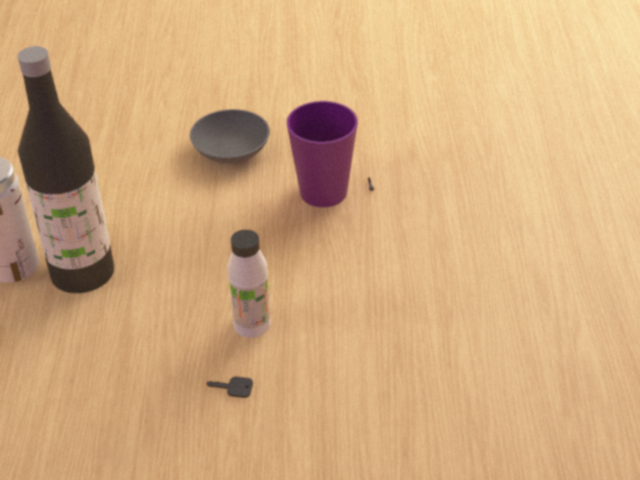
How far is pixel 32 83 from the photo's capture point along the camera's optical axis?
109.7 centimetres

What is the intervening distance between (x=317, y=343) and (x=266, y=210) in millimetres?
233

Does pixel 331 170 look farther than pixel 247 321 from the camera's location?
Yes

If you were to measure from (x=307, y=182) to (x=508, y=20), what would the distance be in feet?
1.746

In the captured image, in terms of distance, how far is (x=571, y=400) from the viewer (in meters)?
1.138

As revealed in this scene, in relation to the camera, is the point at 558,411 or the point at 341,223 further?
the point at 341,223

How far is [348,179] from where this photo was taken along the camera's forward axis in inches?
53.65

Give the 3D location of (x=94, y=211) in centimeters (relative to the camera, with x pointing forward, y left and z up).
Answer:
(120.8, 24.9, 3.1)

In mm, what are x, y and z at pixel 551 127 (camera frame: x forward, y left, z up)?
(1484, -314, 153)

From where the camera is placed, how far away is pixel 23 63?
108.2 centimetres

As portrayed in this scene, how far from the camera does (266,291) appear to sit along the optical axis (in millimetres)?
1180

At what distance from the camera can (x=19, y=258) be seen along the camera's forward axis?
1256mm

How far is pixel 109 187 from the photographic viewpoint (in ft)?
4.616

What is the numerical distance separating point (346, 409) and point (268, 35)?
730 millimetres

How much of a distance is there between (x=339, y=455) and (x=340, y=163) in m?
0.383

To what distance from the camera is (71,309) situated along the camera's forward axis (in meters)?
1.247

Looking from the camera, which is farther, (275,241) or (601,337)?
(275,241)
